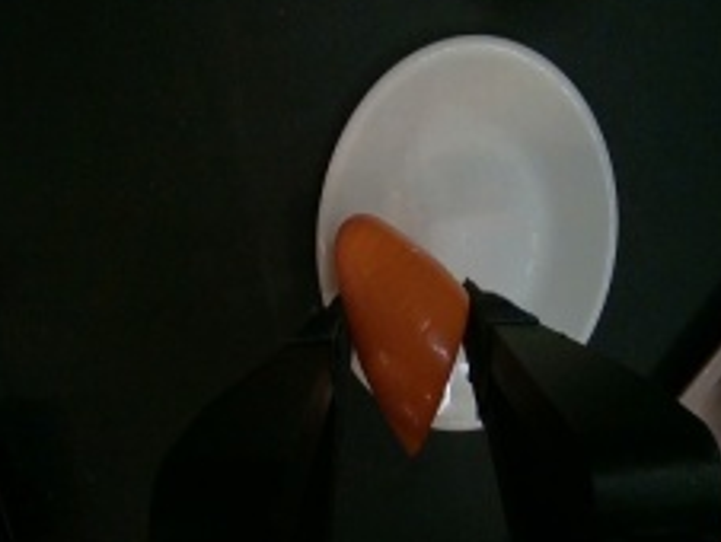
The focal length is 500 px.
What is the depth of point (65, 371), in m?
0.179
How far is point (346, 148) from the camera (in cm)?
16.3
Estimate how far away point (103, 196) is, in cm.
17.1
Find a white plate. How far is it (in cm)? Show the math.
Pixel: (480, 151)
Opposite edges: (334, 158), (614, 200)
Apparent size = sqrt((614 - 334)^2 + (200 - 158)^2) = 283 px
Real size: about 9.8 cm
Distance from the camera = focal length * real size / apparent size = 500 * 9.8 / 283 = 17.3 cm
